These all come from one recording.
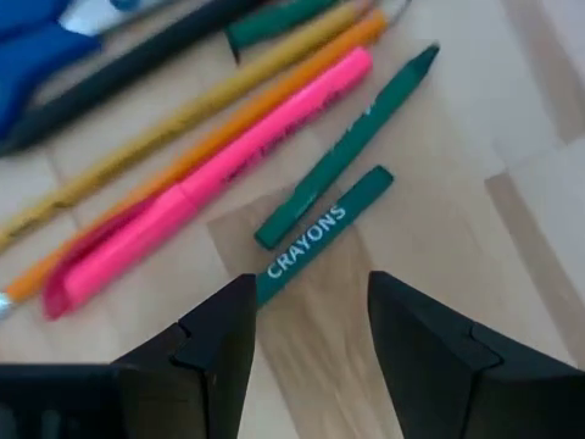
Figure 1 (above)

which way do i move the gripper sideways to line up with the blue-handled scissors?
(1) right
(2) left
2
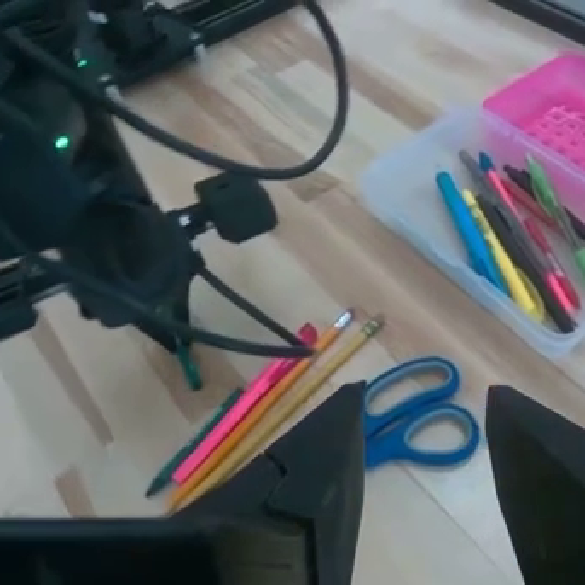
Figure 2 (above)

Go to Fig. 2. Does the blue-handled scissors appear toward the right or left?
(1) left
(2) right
2
